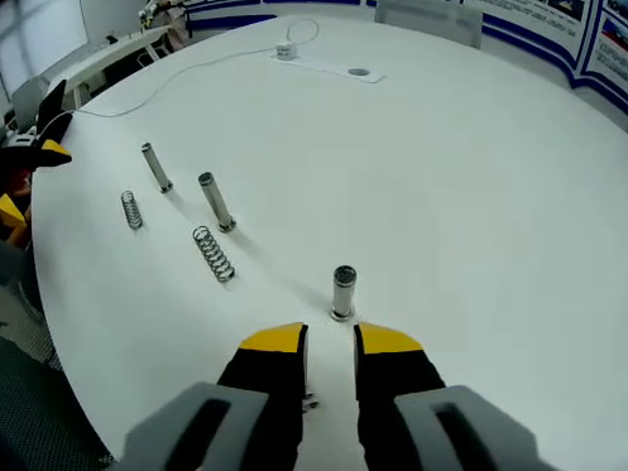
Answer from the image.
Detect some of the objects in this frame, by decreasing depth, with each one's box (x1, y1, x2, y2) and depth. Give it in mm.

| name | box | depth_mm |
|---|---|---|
| white power adapter | [275, 39, 297, 62] | 482 |
| metal pin | [142, 143, 173, 193] | 239 |
| metal spring | [121, 191, 143, 230] | 211 |
| metal pin | [198, 172, 236, 232] | 210 |
| metal spring | [192, 226, 235, 283] | 188 |
| metal pin | [330, 265, 356, 322] | 127 |

